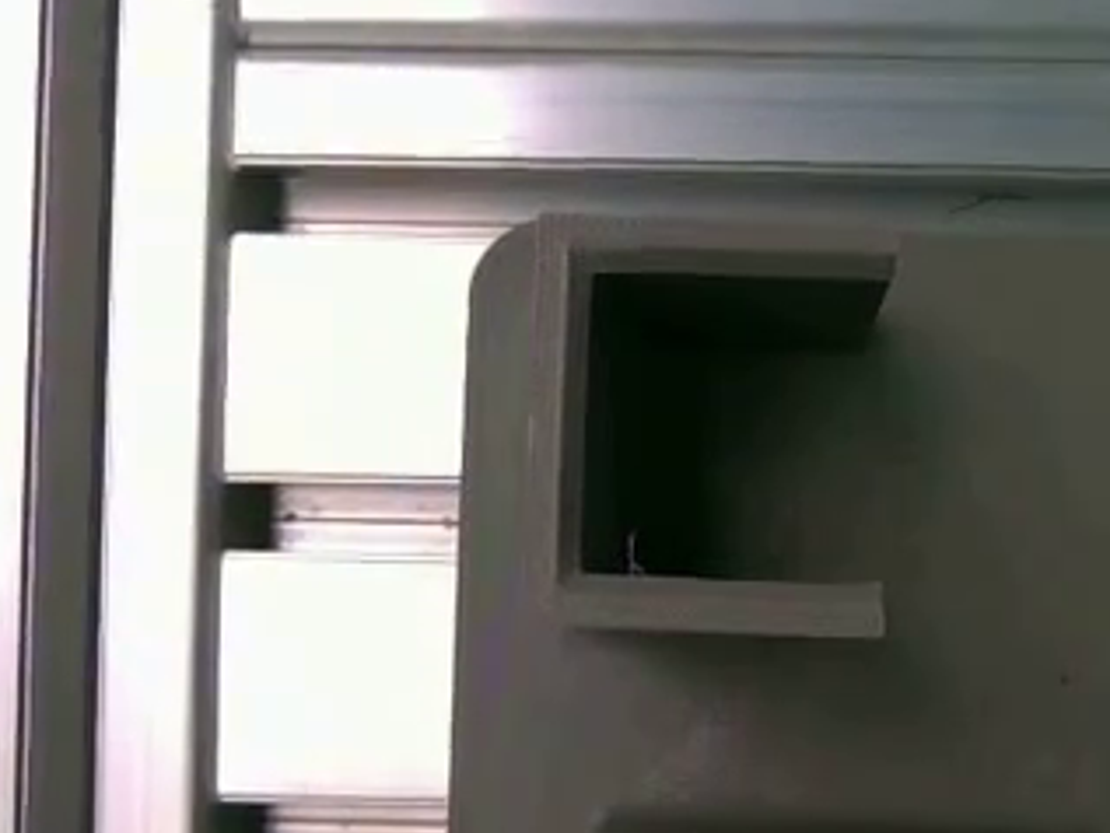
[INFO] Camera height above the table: 174 mm
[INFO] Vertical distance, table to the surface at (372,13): 0 mm
